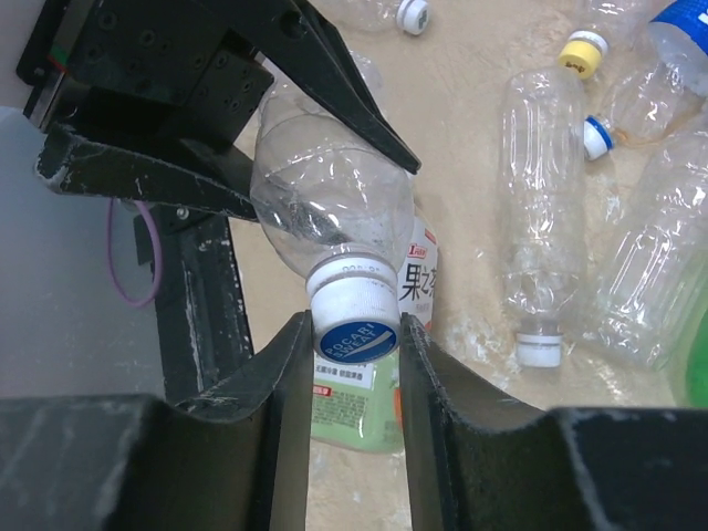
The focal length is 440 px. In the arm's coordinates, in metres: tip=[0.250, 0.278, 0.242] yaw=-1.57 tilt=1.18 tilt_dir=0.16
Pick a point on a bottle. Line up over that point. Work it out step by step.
Bottle: pixel (544, 257)
Where the gripper would land: (358, 324)
Error right in the image ≈ 0.067 m
Error up in the image ≈ 0.071 m
Image right, in the arm's axes = (cos(yaw), sin(yaw)) = (cos(-1.57), sin(-1.57)) = (0.001, -1.000)
Image up, in the arm's axes = (-sin(yaw), cos(yaw)) = (1.000, 0.001)
Move = error right * image right + error up * image up = 0.067 * (0.001, -1.000) + 0.071 * (1.000, 0.001) = (0.071, -0.067) m
New position = tip + move = (0.250, 0.278) + (0.071, -0.067) = (0.321, 0.211) m
Length of the move = sqrt(0.071^2 + (-0.067)^2) = 0.098 m
Lined up before the move (within 0.02 m)? 0.098 >= 0.02, so no
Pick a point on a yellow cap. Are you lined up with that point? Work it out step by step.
Yellow cap: pixel (579, 55)
Where the gripper would land: (358, 324)
Error right in the image ≈ 0.108 m
Error up in the image ≈ 0.223 m
Image right, in the arm's axes = (cos(yaw), sin(yaw)) = (cos(-1.57), sin(-1.57)) = (0.001, -1.000)
Image up, in the arm's axes = (-sin(yaw), cos(yaw)) = (1.000, 0.001)
Move = error right * image right + error up * image up = 0.108 * (0.001, -1.000) + 0.223 * (1.000, 0.001) = (0.223, -0.108) m
New position = tip + move = (0.250, 0.278) + (0.223, -0.108) = (0.473, 0.170) m
Length of the move = sqrt(0.223^2 + (-0.108)^2) = 0.248 m
Lined up (within 0.02 m)? 0.248 >= 0.02, so no
